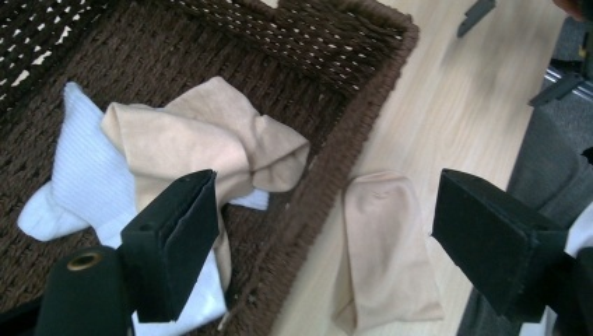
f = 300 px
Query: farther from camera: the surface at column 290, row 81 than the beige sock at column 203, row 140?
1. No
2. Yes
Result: 2
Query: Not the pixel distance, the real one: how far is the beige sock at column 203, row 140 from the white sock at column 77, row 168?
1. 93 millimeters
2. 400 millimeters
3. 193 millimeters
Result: 1
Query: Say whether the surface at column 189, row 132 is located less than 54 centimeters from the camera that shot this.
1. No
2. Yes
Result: 2
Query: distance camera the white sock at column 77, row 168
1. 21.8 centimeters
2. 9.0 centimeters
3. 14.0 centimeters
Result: 1
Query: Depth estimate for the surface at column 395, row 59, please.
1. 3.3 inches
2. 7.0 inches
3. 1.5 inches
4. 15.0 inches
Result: 2
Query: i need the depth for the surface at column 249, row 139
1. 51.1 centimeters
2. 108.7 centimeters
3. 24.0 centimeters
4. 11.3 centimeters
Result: 3
